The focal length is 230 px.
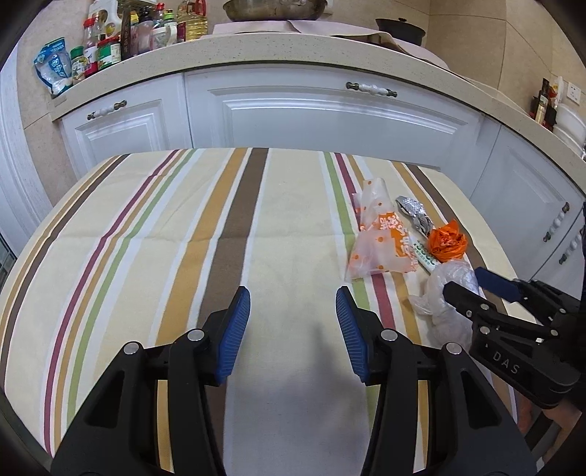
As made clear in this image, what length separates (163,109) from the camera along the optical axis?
1.198 feet

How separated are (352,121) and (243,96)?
0.244 meters

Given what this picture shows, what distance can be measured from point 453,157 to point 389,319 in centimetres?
62.5

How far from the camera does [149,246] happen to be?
205 mm

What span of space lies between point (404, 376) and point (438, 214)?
0.934ft

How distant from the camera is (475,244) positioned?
9.13 inches

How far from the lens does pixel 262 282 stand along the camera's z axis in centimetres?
18.7

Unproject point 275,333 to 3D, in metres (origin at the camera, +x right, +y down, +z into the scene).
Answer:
(-0.013, 0.072, 0.156)

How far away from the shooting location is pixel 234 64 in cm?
33.2

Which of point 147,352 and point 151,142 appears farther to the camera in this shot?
point 151,142

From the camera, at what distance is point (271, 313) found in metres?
0.167

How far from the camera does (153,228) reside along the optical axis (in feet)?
0.736

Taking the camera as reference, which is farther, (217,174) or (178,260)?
(217,174)

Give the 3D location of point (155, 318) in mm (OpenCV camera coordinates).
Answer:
(-114, 67, 152)

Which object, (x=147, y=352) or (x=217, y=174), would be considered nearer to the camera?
(x=147, y=352)

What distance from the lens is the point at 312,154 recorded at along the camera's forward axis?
0.370 meters

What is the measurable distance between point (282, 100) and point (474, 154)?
604mm

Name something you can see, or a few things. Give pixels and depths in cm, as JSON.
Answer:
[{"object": "striped tablecloth", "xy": [183, 234], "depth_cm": 22.1}]
